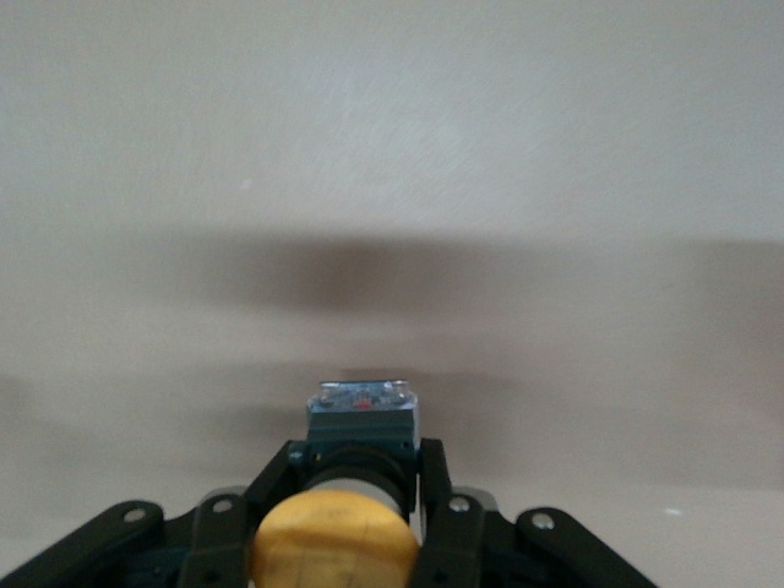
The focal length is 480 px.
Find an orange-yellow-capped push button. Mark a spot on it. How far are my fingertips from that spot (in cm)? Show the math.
Where the fingertips would meet: pixel (363, 468), depth ≈ 16.4 cm
Orange-yellow-capped push button: pixel (325, 538), depth ≈ 10.0 cm
Forward = object depth − fingertip depth = 10.0 − 16.4 = -6.4 cm
Right of the fingertips ≈ -0.4 cm
Down from the fingertips ≈ -0.8 cm
Total distance = √(forward² + right² + down²) = √((-6.4)² + (-0.4)² + (-0.8)²) = 6.5 cm
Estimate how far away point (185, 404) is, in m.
0.201
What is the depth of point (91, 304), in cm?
19.2
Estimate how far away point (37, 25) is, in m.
0.172
